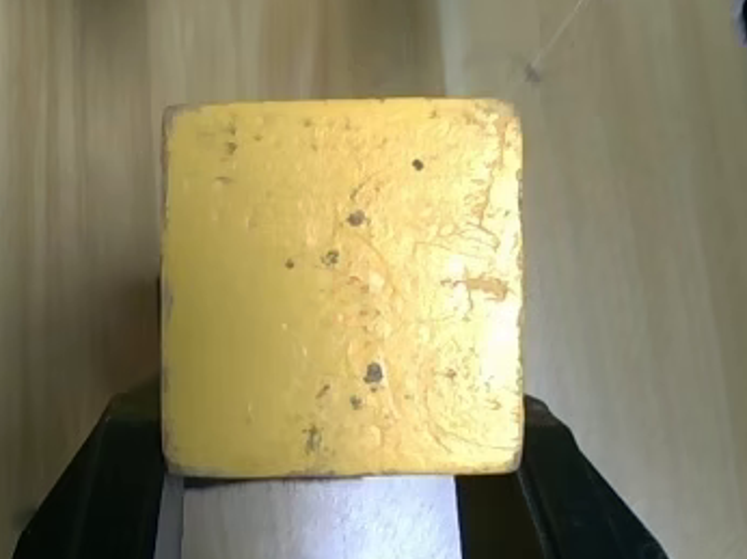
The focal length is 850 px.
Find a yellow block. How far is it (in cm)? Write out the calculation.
Location: (342, 238)
Edge pixels: (342, 102), (342, 473)
Span in the image = 473 − 102 = 371 px
Physical span ≈ 3.9 cm
Depth = focal length × physical span / span in the image = 850 × 3.9 / 371 = 8.9 cm
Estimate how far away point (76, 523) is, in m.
0.09
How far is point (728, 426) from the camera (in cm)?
22.7
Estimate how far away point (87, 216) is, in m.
0.22
